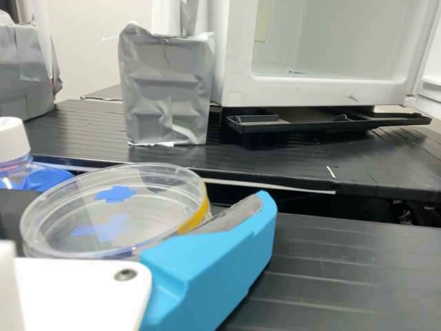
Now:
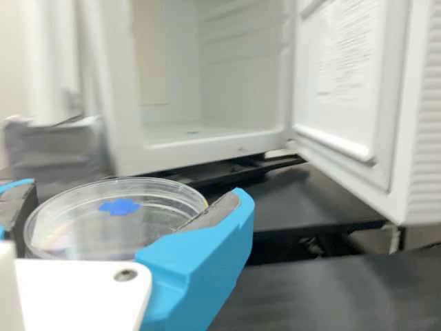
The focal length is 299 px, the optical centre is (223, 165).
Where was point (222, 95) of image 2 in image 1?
[329, 36]
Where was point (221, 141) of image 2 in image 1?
[332, 84]
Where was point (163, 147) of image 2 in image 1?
[270, 81]
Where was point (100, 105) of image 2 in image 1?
[213, 23]
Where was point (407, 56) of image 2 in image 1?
out of view
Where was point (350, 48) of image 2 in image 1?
out of view
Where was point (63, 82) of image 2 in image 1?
out of view
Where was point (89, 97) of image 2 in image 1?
[199, 15]
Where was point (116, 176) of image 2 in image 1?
[219, 104]
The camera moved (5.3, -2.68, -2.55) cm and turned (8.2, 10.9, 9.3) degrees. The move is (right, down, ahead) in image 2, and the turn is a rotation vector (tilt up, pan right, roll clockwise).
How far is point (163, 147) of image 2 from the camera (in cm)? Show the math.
Same point in image 1: (270, 81)
Lens distortion: small
Corrected for the turn = (270, 81) rotated by (-8.2, -10.9, -9.3) degrees = (202, 124)
Disparity in x = 202 - 163 = 39 px
Pixels from centre = 202 - 223 = -21 px
Depth = (focal length × move right - pixels from centre × move ahead) / disparity = (299 × 5.3 - (-21) × (-2.55)) / 39 = (1584.7 - 53.55) / 39 = 1531.15 / 39 = 39.3 cm
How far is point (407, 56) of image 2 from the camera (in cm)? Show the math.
Same point in image 1: out of view, so can't triangulate
Depth ≈ 22.6 cm
